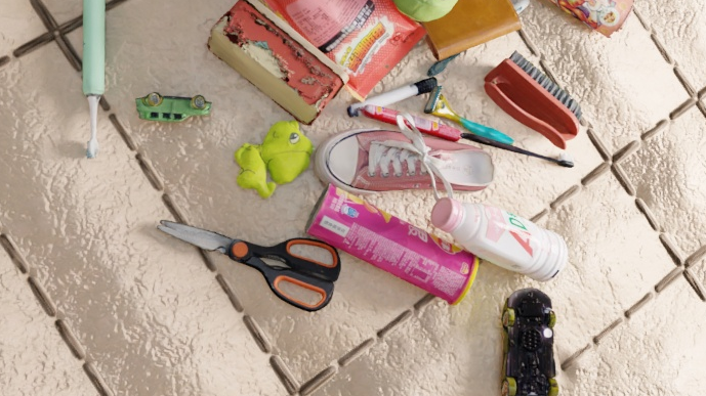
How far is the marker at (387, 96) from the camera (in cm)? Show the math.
Edges: (347, 111), (437, 82)
True size parallel to the image plane ~ 12.5 cm
Size in pixels = sqrt((437 - 347)**2 + (111 - 82)**2) = 95 px
Focal length ~ 940 px
Distance = focal length * true size / size in pixels = 940 * 12.5 / 95 = 123.7 cm
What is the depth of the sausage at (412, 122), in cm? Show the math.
Edges: (358, 108), (462, 135)
True size parallel to the image plane ~ 14.1 cm
Size in pixels = sqrt((462 - 358)**2 + (135 - 108)**2) = 107 px
Distance = focal length * true size / size in pixels = 940 * 14.1 / 107 = 123.9 cm
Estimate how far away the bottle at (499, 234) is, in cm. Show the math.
Edges: (431, 210), (566, 264)
True size parallel to the image plane ~ 18.1 cm
Size in pixels = sqrt((566 - 431)**2 + (264 - 210)**2) = 145 px
Distance = focal length * true size / size in pixels = 940 * 18.1 / 145 = 117.3 cm
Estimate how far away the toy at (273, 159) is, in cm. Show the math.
Edges: (238, 185), (308, 138)
True size parallel to the image plane ~ 10.6 cm
Size in pixels = sqrt((308 - 238)**2 + (185 - 138)**2) = 84 px
Distance = focal length * true size / size in pixels = 940 * 10.6 / 84 = 118.6 cm
